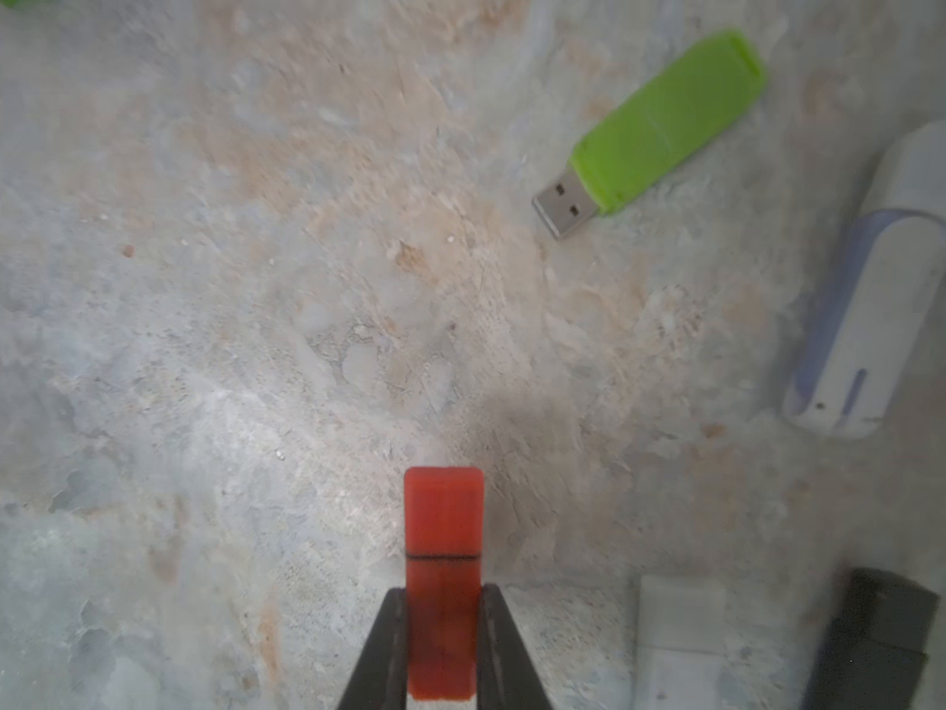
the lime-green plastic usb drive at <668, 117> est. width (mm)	19
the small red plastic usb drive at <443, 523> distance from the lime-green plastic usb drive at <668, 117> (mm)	102
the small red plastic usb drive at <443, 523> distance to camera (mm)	83
